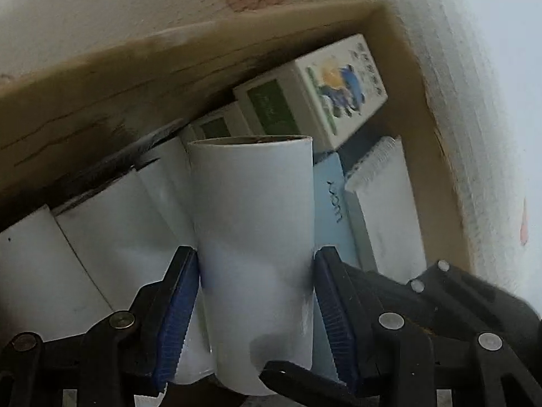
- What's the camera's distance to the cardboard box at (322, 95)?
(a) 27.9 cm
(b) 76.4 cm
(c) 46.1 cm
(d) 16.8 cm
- d
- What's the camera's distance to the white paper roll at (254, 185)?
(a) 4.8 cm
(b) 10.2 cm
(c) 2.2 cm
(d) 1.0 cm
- b
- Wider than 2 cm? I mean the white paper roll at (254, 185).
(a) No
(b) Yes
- b
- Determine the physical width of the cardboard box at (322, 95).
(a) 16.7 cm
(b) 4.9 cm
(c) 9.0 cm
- b
